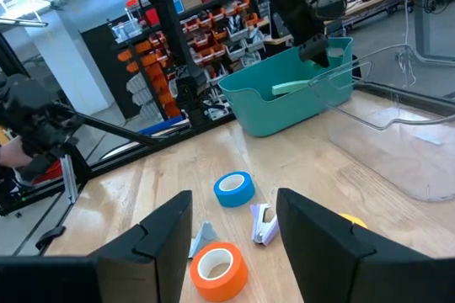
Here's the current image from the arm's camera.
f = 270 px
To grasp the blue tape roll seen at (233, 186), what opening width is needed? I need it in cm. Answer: 5.9cm
